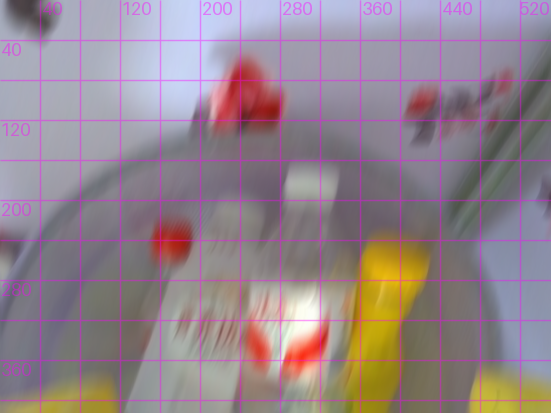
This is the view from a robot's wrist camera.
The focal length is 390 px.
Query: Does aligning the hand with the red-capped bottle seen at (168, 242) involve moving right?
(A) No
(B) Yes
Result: A
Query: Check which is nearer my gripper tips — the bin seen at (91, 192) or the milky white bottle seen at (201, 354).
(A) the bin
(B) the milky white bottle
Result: B
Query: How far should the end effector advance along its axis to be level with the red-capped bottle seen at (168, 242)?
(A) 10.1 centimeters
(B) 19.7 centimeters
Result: B
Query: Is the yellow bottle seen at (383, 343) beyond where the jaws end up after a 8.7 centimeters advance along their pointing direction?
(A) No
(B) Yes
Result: B
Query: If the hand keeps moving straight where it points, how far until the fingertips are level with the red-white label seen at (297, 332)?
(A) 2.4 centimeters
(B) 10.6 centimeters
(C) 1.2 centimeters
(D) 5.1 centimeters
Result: B
